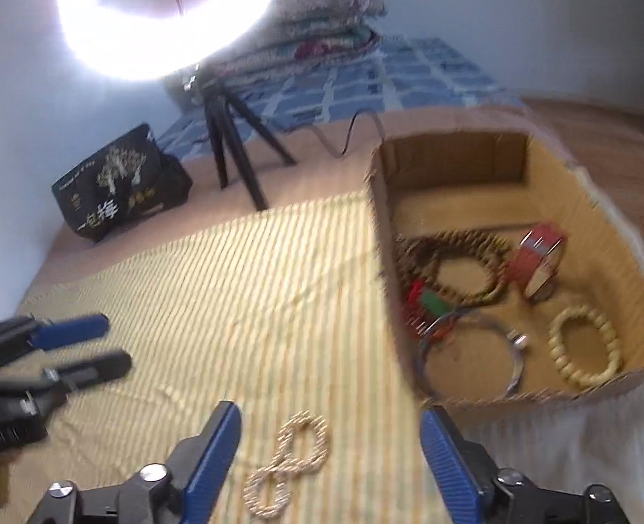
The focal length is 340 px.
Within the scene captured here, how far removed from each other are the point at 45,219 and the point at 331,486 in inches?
31.62

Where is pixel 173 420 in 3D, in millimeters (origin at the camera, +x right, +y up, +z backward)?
(-120, -121, -229)

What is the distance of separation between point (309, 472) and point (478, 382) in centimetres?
12.1

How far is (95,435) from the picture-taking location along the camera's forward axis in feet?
0.761

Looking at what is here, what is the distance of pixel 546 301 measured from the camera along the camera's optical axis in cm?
21.2

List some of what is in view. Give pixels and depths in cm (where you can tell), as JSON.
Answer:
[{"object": "cream bead necklace", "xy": [290, 464]}, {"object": "black printed bag", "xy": [120, 189], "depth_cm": 46.0}, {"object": "red bracelet", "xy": [540, 263]}, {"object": "metal bangle", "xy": [472, 354]}, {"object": "striped cloth", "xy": [225, 310], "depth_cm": 29.7}, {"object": "brown bead string", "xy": [455, 266]}]

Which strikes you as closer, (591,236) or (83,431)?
(591,236)

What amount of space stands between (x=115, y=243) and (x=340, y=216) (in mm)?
381

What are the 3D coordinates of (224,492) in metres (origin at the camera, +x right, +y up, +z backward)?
(-0.067, -0.150, -0.179)

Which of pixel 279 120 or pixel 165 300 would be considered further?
pixel 279 120

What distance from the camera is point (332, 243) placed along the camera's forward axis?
321 millimetres

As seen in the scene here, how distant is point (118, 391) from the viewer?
0.261 m

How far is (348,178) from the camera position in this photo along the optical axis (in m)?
0.408

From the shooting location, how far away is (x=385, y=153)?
1.046ft

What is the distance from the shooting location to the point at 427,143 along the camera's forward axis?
0.310 metres

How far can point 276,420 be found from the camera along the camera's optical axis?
211mm

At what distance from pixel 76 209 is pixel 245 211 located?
32.9 centimetres

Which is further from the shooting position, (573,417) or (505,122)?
(505,122)
